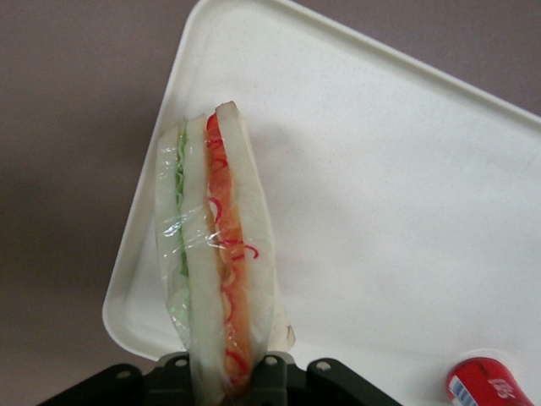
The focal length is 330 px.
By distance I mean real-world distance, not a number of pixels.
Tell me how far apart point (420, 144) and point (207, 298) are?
171 mm

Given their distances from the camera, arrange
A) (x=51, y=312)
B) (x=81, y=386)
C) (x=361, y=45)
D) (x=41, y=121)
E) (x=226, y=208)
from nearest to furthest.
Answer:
(x=81, y=386) < (x=226, y=208) < (x=361, y=45) < (x=41, y=121) < (x=51, y=312)

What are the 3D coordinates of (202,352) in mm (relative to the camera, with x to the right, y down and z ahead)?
(-24, 49, 111)

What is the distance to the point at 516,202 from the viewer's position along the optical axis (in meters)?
0.223

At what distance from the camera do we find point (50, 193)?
233 millimetres

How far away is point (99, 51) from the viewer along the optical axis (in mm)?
206

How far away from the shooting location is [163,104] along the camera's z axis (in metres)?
0.211

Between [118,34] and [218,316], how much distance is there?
18.7 centimetres

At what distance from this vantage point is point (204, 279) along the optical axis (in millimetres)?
119

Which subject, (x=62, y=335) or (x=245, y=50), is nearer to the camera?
(x=245, y=50)

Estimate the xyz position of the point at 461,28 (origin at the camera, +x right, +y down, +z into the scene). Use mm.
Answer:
(113, -108, 196)

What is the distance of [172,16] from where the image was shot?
19.9cm

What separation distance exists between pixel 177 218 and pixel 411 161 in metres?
0.160

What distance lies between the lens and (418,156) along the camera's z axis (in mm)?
216

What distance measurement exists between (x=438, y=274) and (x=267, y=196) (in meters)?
0.138

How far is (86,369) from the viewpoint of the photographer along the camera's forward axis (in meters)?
0.277

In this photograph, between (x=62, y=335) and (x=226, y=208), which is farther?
(x=62, y=335)

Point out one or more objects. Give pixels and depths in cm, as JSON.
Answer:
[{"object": "tray", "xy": [380, 212], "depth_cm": 22.7}, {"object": "sandwich", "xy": [215, 255], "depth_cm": 12.2}]
